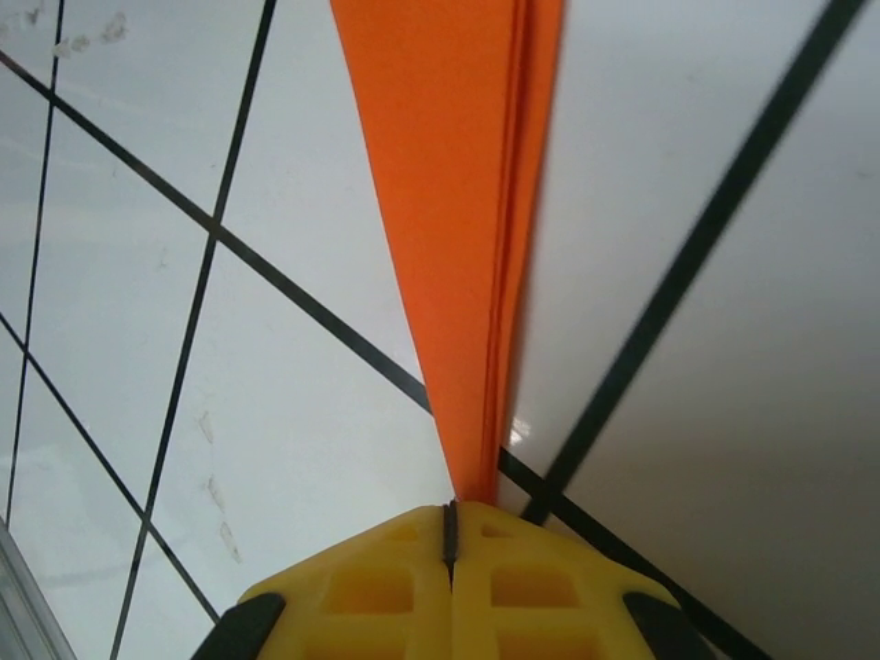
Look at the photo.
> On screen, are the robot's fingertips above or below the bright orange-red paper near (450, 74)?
Below
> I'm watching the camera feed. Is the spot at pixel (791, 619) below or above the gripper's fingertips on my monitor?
Below
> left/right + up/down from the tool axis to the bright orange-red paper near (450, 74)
Left 0.0 centimeters / up 7.1 centimeters
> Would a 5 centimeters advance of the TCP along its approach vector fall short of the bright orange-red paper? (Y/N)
N
